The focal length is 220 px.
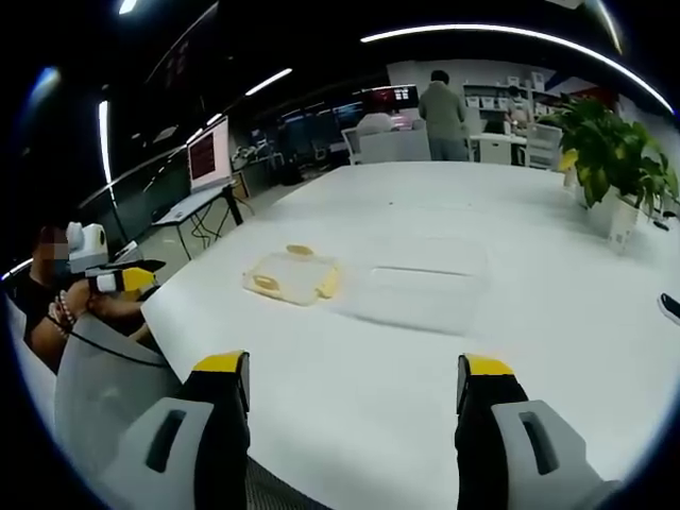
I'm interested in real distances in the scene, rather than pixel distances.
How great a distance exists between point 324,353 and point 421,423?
13.3cm

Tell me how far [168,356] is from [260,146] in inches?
229.58

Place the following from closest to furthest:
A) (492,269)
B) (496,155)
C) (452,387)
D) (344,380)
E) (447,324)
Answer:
(452,387)
(344,380)
(447,324)
(492,269)
(496,155)

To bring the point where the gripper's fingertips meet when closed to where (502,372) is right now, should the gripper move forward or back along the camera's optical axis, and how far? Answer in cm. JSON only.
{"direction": "back", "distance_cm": 5.3}

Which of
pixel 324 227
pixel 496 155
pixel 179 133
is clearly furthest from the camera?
pixel 179 133

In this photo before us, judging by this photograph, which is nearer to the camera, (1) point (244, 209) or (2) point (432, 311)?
(2) point (432, 311)

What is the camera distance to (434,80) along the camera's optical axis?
1.794 meters

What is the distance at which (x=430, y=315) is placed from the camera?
0.834 feet

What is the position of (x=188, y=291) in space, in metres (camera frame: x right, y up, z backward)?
(-0.370, -0.077, -0.422)

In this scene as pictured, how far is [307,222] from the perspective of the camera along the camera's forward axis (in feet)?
1.927

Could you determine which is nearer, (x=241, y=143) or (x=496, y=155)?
(x=496, y=155)

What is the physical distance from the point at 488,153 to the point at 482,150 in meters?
0.078

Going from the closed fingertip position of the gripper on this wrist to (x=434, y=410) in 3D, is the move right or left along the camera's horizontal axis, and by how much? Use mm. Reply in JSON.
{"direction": "right", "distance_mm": 66}

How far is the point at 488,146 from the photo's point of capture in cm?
211.9

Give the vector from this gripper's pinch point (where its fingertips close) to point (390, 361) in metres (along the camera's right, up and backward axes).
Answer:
(0.033, -0.053, -0.087)

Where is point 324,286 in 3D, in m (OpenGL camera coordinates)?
(-0.036, -0.042, -0.336)

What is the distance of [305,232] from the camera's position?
53.8 cm

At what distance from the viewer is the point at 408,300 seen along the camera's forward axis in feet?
0.930

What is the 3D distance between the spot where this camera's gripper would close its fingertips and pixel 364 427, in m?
0.100

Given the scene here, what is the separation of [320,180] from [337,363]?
97.2 centimetres

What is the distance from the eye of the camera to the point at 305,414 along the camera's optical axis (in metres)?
0.178

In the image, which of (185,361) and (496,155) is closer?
(185,361)

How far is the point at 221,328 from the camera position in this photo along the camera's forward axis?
0.303 m

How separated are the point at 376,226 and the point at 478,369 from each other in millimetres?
415

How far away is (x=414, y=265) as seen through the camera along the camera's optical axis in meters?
0.341

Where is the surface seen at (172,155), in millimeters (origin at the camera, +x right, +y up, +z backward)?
(-4366, 2560, -3865)

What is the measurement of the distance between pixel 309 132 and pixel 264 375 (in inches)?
220.61
